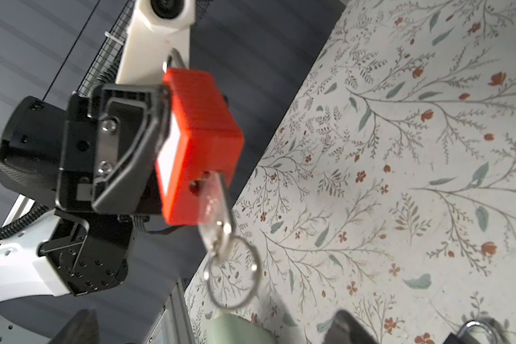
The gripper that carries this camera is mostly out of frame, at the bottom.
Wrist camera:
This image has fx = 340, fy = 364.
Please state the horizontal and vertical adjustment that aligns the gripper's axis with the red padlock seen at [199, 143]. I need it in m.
left: 0.003 m, then up: 0.037 m
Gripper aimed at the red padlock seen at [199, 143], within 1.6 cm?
no
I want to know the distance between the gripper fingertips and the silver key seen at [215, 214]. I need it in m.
about 0.030 m
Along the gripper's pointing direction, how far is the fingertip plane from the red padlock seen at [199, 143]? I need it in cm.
about 3.3 cm
